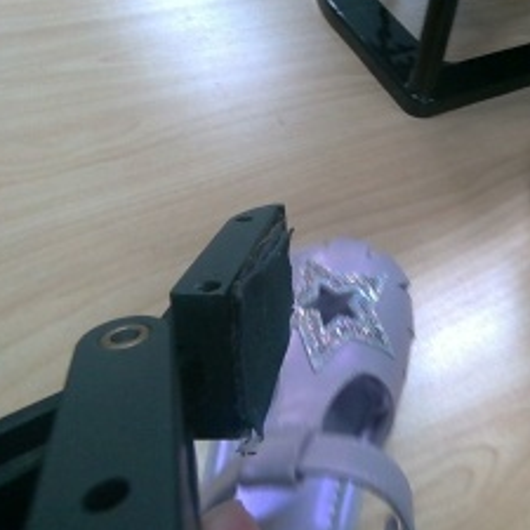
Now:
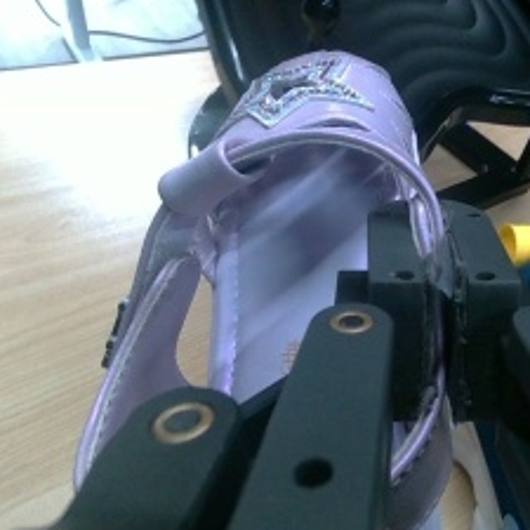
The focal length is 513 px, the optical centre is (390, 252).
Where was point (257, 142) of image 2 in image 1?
moved
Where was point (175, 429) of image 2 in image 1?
on the gripper
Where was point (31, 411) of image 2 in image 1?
[184, 193]
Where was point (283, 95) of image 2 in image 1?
moved
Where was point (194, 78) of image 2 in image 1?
out of view
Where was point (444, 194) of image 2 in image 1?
out of view
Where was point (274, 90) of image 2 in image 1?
moved
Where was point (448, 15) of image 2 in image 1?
out of view
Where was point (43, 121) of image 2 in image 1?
out of view
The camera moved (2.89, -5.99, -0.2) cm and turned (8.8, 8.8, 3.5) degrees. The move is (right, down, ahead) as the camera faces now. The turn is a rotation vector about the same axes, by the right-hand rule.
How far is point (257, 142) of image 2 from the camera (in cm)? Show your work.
Same point in image 1: it moved, so can't triangulate
Depth by eye ≈ 10.5 cm
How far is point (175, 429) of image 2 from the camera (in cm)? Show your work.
Same point in image 1: it moves with the camera, so can't triangulate
Depth by eye ≈ 6.0 cm
